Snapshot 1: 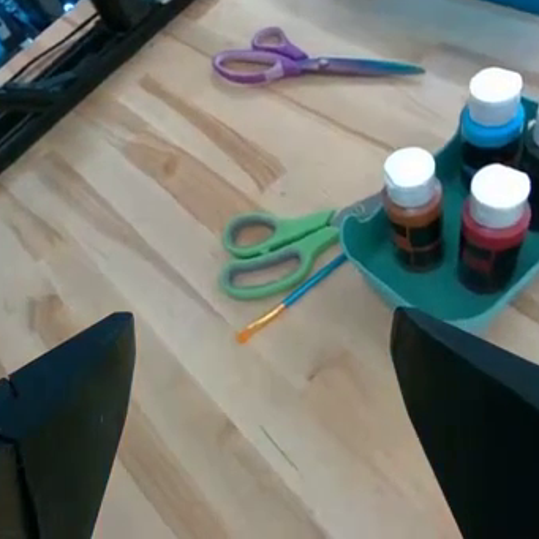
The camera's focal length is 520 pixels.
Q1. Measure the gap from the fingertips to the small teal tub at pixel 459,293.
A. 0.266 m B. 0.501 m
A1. A

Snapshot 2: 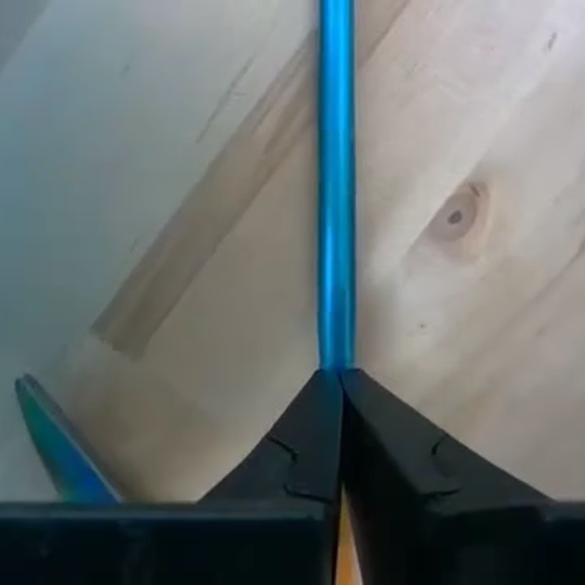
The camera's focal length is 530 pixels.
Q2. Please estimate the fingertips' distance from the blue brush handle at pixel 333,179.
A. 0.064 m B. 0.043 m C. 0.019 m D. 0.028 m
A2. B

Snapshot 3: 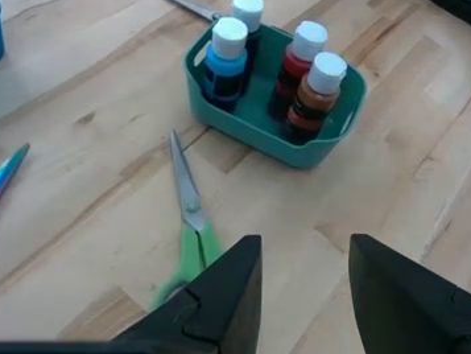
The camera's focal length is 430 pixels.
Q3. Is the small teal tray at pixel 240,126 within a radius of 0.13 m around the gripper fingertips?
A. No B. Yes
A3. A

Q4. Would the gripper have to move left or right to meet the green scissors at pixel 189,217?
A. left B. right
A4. A

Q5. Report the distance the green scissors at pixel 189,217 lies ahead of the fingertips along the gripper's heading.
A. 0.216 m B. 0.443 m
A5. A

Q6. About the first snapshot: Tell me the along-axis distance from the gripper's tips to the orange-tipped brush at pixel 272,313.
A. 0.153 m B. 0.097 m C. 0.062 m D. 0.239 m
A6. D

